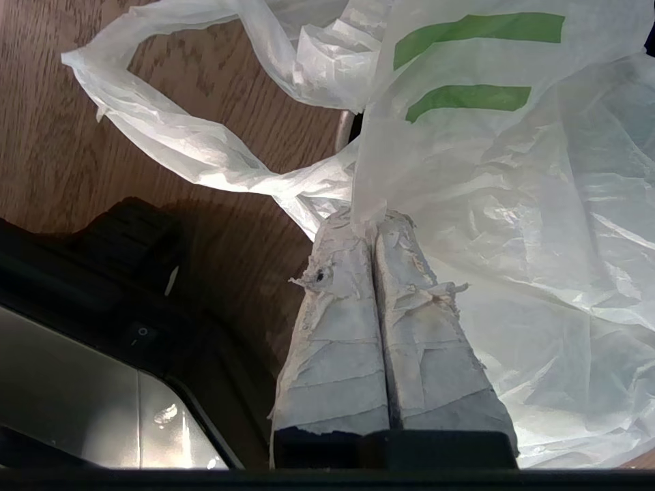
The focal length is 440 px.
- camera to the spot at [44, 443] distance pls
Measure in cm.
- Roughly 31.0 centimetres.
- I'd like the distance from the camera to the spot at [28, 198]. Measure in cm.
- 57.4 centimetres, roughly.
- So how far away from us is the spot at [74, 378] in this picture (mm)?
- I'd say 290 millimetres.
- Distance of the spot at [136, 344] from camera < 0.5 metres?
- yes
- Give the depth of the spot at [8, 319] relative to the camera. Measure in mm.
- Approximately 282 millimetres.
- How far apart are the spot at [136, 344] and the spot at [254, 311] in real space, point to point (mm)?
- The distance is about 263 millimetres.
